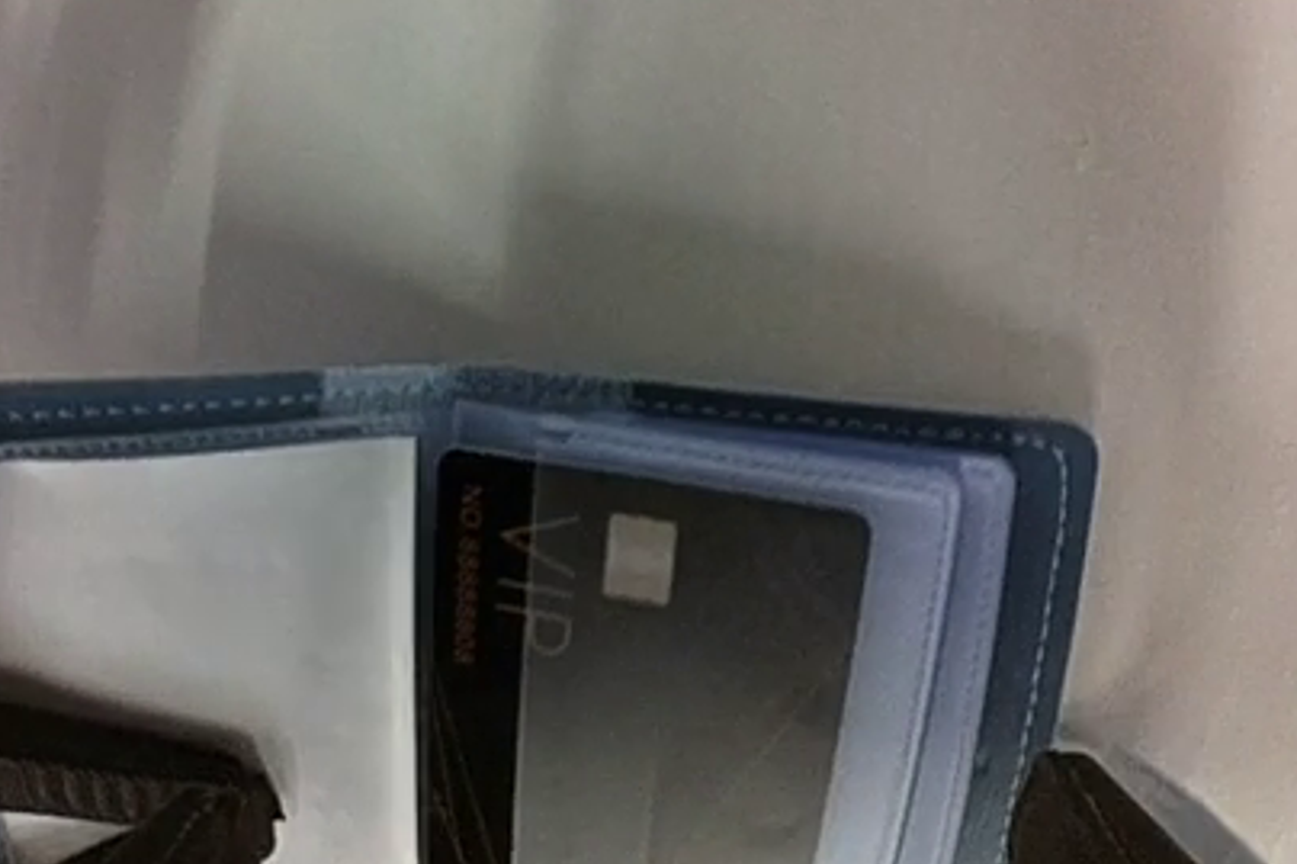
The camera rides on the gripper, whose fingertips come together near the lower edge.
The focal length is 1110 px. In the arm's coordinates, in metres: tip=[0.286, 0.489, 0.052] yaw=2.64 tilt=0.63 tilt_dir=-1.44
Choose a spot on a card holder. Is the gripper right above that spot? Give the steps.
Card holder: at (983, 669)
Spot straight below the gripper: (737, 711)
Offset right in the picture ≈ 0.030 m
Offset up in the picture ≈ 0.005 m
Picture right, in the arm's axes = (cos(yaw), sin(yaw)) = (cos(2.64), sin(2.64)) = (-0.877, 0.481)
Picture up, in the arm's axes = (-sin(yaw), cos(yaw)) = (-0.481, -0.877)
Move = offset right × picture right + offset up × picture up = 0.030 × (-0.877, 0.481) + 0.005 × (-0.481, -0.877) = (-0.029, 0.010) m
Goal = tip + move = (0.286, 0.489) + (-0.029, 0.010) = (0.257, 0.499) m
Length of the move = √((-0.029)² + 0.010²) = 0.031 m
Lined up (within 0.02 m)? 0.031 ≥ 0.02, so no
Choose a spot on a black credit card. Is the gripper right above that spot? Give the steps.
Black credit card: at (643, 637)
Spot straight below the gripper: (737, 711)
Offset right in the picture ≈ -0.013 m
Offset up in the picture ≈ 0.009 m
Picture right, in the arm's axes = (cos(yaw), sin(yaw)) = (cos(2.64), sin(2.64)) = (-0.877, 0.481)
Picture up, in the arm's axes = (-sin(yaw), cos(yaw)) = (-0.481, -0.877)
Move = offset right × picture right + offset up × picture up = -0.013 × (-0.877, 0.481) + 0.009 × (-0.481, -0.877) = (0.007, -0.014) m
Goal = tip + move = (0.286, 0.489) + (0.007, -0.014) = (0.293, 0.475) m
Length of the move = √(0.007² + (-0.014)²) = 0.016 m
Lined up (within 0.02 m)? 0.016 < 0.02, so yes
